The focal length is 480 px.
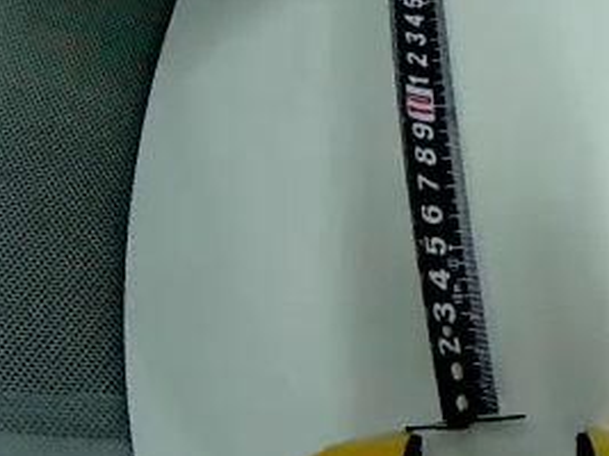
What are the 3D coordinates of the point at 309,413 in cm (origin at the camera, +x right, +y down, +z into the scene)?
(-0.2, 6.9, 17.4)

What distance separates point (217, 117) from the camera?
249 millimetres

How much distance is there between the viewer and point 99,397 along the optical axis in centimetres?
25.8

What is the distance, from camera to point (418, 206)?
0.490ft

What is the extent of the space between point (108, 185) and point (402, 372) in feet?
0.781

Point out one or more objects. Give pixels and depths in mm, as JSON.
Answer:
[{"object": "dark numbered blade", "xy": [425, 153], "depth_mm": 152}]

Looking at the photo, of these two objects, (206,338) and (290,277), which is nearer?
(290,277)

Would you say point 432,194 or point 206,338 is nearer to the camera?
point 432,194

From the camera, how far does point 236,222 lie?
220 mm

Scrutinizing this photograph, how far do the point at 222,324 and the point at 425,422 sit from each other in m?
0.103

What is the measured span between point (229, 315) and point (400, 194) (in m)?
0.095

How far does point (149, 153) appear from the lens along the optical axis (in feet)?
0.943

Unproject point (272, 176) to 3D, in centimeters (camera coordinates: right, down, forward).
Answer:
(-1.4, -2.2, 21.1)

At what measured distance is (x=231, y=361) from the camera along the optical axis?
20.5 centimetres

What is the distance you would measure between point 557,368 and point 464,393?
0.028 meters

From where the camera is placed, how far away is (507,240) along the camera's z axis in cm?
13.9

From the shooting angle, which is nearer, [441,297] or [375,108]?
[441,297]

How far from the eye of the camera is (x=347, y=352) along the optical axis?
16.8 centimetres
